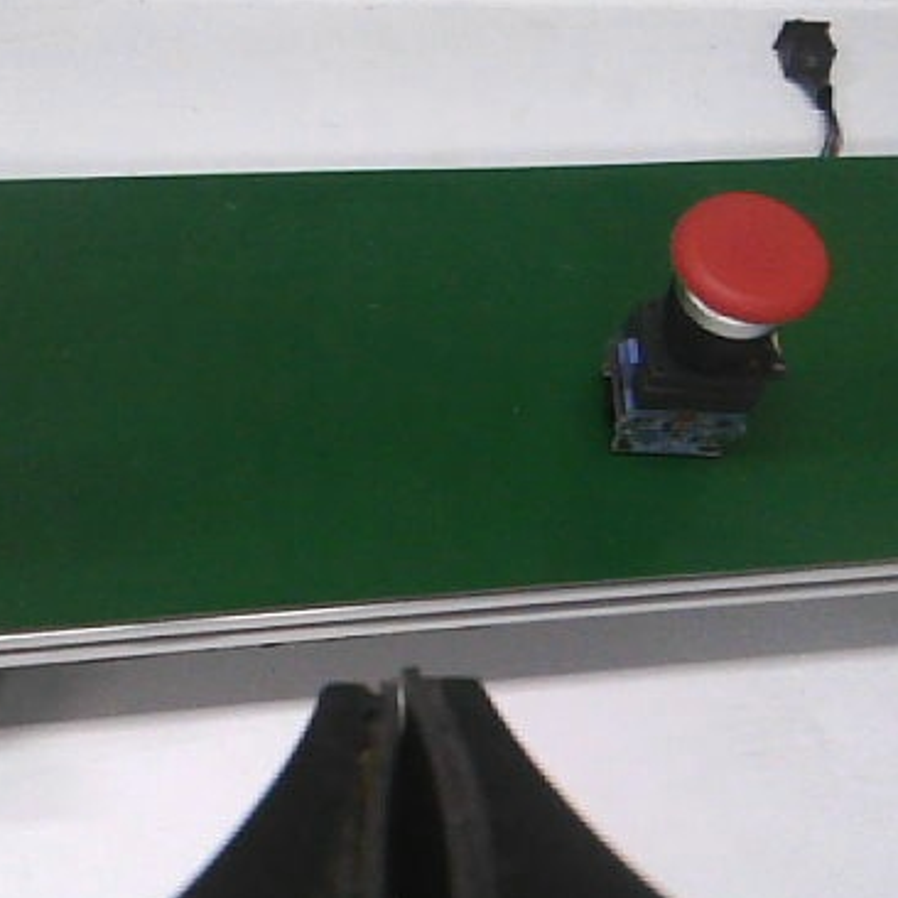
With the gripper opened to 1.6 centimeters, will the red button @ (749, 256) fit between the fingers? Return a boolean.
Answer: false
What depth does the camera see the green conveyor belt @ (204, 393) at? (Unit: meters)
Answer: 0.336
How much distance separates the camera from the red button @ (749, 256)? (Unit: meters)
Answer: 0.290
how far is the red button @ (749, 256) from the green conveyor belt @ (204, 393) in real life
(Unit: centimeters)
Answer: 14.9
